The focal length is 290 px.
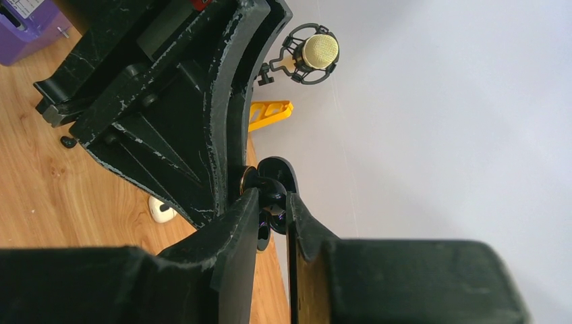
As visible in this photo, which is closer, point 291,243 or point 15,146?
point 291,243

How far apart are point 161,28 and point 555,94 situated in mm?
582

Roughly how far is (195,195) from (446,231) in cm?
57.1

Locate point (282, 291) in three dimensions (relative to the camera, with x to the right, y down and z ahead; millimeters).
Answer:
(0, 363, 797)

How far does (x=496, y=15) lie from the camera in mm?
457

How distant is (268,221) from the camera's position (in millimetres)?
157

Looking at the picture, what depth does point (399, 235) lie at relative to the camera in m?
0.614

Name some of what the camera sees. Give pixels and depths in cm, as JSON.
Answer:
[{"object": "white earbud", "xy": [160, 211], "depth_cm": 48.1}]

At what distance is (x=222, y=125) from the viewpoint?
12.7 centimetres

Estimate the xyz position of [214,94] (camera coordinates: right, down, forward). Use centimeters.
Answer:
(-2.6, -2.5, 10.9)

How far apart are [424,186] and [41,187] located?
0.620 m

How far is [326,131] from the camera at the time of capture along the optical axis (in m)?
0.643

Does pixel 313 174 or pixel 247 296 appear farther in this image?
pixel 313 174

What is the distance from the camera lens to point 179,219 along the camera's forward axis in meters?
0.533

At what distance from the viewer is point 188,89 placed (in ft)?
0.390

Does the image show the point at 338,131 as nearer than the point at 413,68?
No

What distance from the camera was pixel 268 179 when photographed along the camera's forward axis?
0.155m

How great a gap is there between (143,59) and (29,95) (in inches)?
14.26
